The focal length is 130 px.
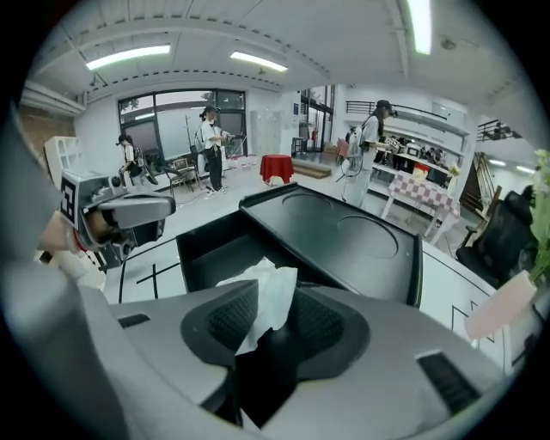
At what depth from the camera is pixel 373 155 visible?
1271mm

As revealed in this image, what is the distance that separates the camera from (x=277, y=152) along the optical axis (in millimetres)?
4228

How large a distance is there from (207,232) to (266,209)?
0.316 feet

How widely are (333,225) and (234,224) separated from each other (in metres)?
0.149

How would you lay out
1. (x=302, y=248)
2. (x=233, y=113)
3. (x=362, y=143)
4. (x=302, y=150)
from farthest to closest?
(x=302, y=150), (x=233, y=113), (x=362, y=143), (x=302, y=248)

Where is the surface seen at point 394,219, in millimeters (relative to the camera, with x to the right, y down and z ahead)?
(1983, 40, 1708)

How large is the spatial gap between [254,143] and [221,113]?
1.378 metres

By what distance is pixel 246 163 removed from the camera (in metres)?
3.815

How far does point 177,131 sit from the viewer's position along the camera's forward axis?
2.645m

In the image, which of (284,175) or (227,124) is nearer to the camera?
(284,175)

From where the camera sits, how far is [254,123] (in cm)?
342.1

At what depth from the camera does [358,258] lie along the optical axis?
11.3cm

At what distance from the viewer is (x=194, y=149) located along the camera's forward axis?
2.554 meters

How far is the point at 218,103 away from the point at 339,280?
4.687 meters

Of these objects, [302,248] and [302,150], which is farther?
[302,150]

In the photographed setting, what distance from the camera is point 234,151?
3.947m

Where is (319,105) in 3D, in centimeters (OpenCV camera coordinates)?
(201.6, -508.2, 462.4)

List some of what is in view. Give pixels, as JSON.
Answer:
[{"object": "box", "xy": [214, 245]}]
